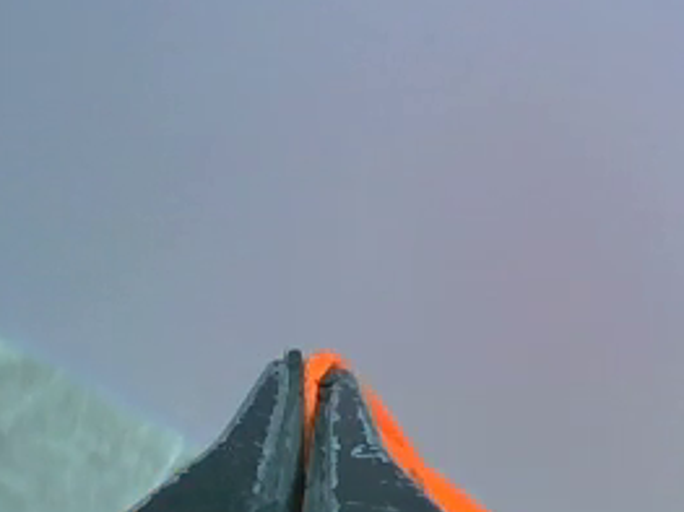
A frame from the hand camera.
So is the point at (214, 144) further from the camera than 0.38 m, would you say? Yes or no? Yes
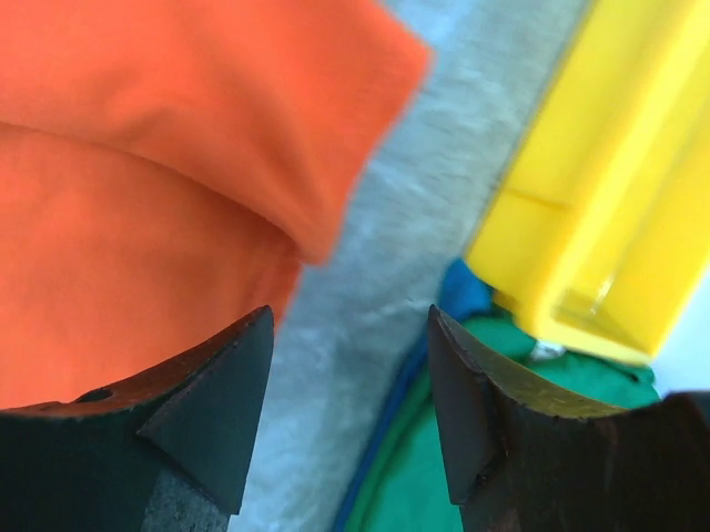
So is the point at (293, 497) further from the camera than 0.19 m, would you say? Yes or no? Yes
